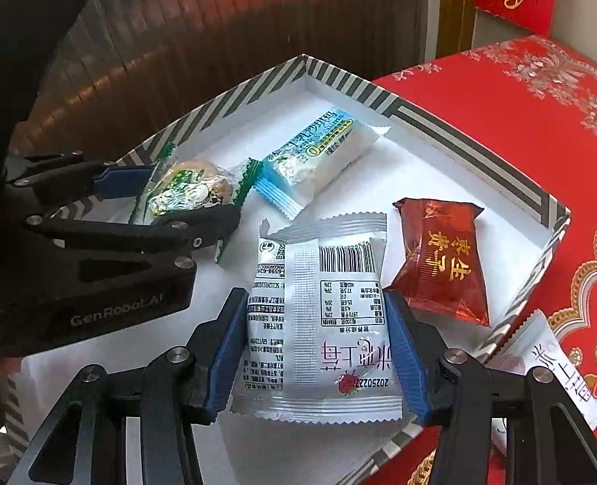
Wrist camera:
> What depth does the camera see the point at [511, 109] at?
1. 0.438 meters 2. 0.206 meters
2
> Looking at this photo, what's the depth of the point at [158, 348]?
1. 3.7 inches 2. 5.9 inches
2
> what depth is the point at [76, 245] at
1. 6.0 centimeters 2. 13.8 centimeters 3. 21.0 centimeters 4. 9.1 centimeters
4
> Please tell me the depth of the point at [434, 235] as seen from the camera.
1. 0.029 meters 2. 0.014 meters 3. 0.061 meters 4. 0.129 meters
4
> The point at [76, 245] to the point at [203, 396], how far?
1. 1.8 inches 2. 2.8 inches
2
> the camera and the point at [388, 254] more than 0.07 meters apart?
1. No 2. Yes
2
